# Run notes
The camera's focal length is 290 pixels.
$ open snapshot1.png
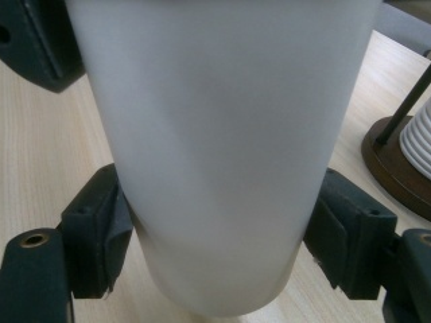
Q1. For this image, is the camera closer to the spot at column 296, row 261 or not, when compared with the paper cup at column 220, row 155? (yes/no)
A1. No

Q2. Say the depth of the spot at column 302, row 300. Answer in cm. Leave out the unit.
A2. 14.7

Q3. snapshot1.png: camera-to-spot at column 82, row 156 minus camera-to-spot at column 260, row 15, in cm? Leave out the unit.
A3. 14.3

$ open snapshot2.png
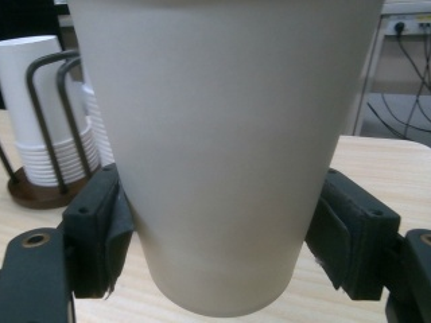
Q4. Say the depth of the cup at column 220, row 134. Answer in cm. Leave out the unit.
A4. 5.1

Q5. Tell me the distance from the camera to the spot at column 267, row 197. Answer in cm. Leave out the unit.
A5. 6.1

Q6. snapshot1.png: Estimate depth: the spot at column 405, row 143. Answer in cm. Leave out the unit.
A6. 21.5

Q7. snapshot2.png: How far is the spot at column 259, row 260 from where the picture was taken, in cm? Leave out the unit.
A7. 7.4

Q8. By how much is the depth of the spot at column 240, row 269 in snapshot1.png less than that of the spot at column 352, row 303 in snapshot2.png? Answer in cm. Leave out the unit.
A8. 11.0

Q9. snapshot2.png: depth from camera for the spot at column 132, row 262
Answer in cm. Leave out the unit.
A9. 21.1

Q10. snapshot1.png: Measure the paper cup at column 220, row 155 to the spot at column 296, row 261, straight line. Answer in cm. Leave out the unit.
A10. 12.7

